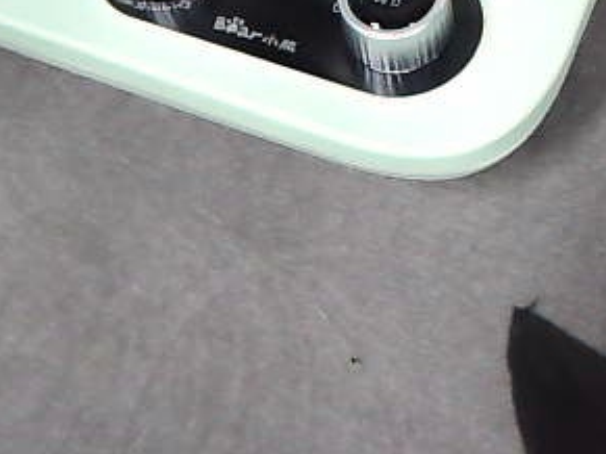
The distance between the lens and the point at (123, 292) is 13.2 inches.
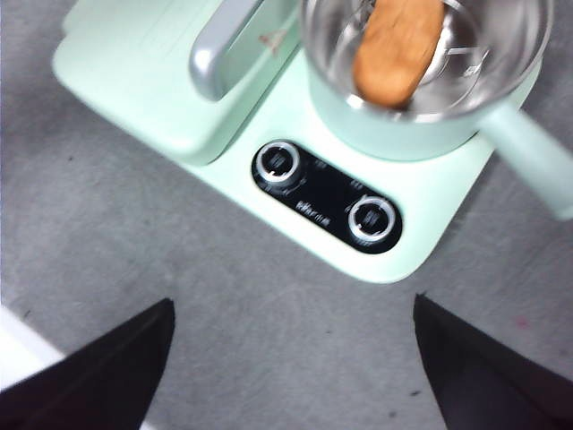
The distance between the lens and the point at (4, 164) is 16.8 inches.
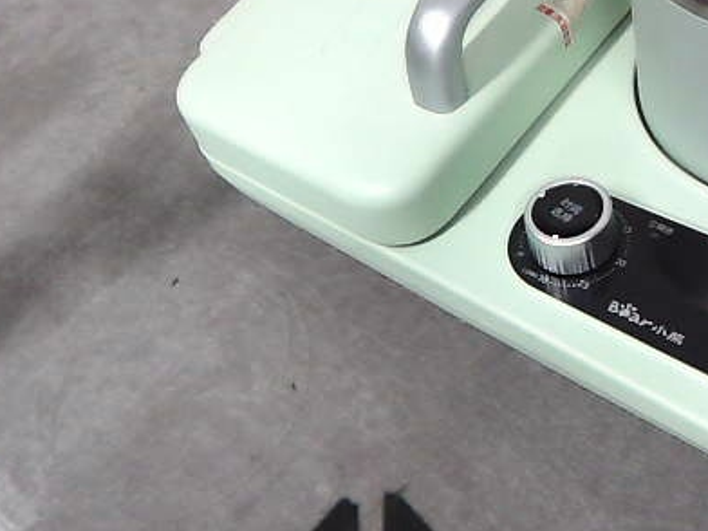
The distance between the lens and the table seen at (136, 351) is 17.5 inches.
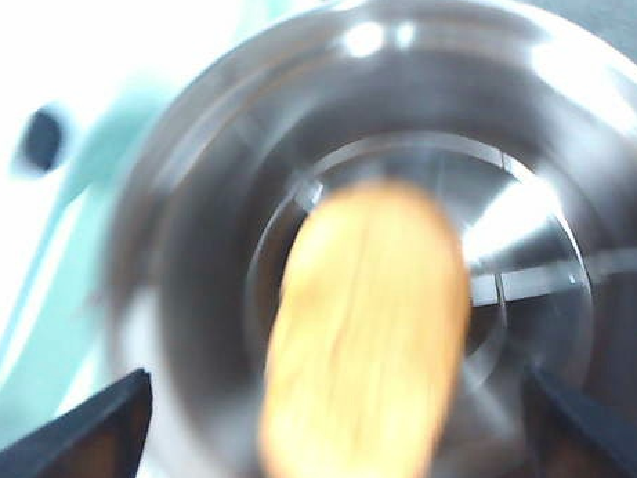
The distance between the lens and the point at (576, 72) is 6.0 inches.
